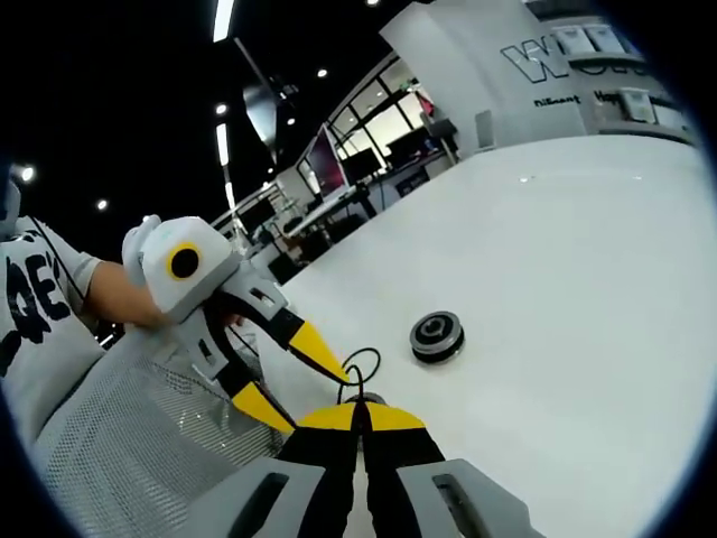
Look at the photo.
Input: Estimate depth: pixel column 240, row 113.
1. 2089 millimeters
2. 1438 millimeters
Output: 1
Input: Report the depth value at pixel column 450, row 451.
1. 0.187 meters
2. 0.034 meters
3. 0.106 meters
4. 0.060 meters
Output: 3
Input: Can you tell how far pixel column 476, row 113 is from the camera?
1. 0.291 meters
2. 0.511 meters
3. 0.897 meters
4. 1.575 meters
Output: 4
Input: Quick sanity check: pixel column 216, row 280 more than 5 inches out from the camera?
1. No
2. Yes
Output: 2
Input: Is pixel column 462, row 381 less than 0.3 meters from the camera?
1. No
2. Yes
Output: 2
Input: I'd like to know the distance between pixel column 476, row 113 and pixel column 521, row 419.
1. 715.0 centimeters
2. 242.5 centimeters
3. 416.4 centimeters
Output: 2
